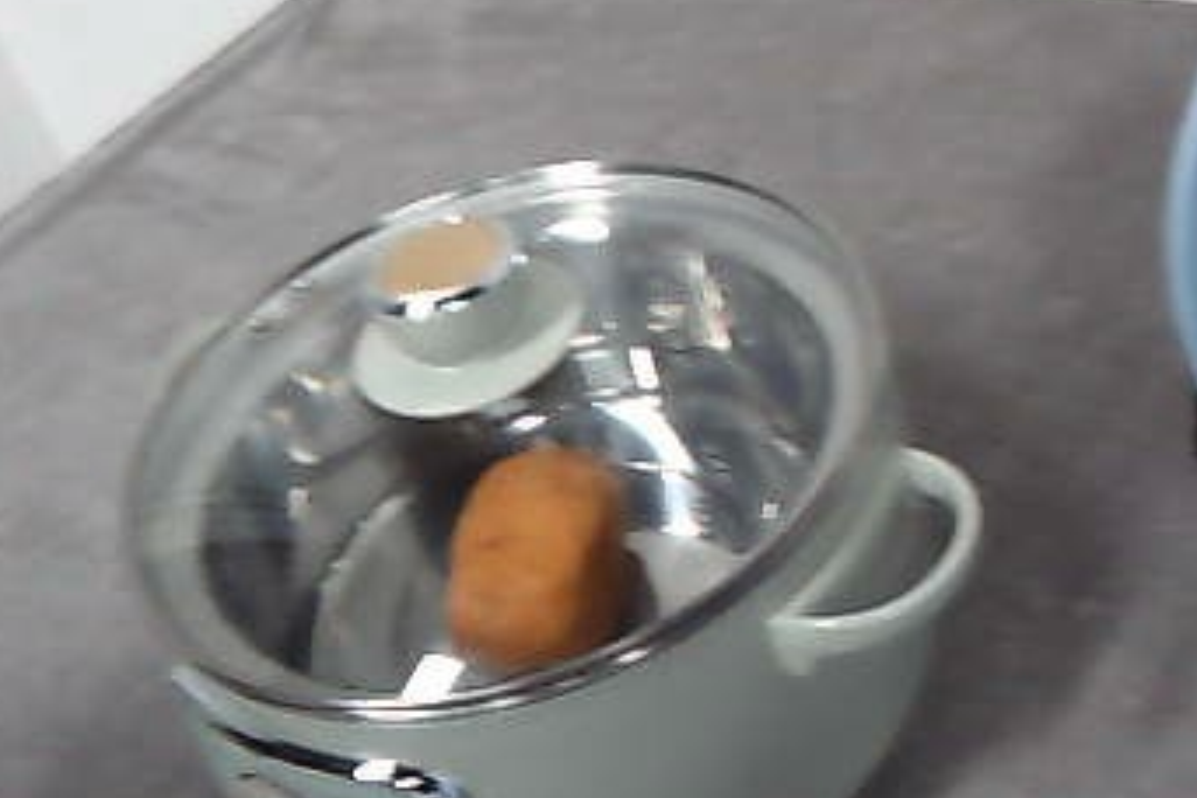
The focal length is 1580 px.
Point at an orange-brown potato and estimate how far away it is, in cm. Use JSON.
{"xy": [540, 561], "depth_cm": 48.8}
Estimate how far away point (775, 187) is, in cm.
76.4
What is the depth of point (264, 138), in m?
0.927
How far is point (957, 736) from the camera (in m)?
0.520
